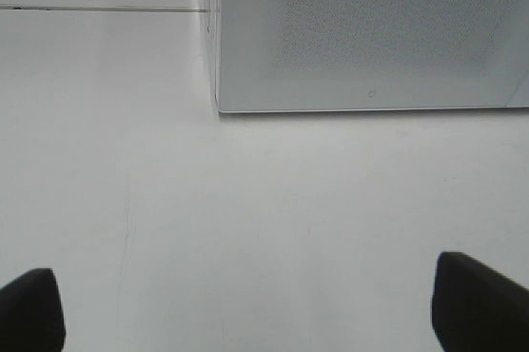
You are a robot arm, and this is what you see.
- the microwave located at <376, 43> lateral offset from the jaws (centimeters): right 13.1
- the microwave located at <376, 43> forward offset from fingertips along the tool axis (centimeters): 38.4
